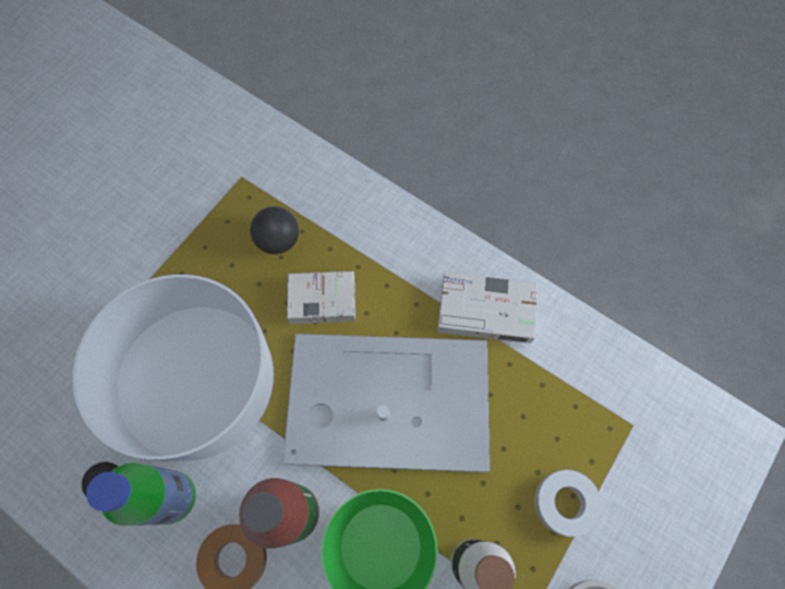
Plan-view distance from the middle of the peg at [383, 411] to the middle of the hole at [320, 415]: 2.7 in
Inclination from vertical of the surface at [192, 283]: 4°
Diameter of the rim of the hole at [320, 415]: 1.1 in
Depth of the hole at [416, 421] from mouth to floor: 0.2 in
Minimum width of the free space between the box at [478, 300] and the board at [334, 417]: 0.2 in
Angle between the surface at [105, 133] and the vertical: 90°
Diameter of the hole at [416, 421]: 0.5 in
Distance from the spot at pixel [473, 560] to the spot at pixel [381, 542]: 5.2 in
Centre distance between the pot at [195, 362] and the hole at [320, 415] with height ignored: 5.8 in
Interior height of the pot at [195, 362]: 3.1 in
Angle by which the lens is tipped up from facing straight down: 21°
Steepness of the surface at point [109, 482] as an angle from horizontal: 0°
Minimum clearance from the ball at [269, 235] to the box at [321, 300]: 1.1 in
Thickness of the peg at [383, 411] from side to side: 0.5 in
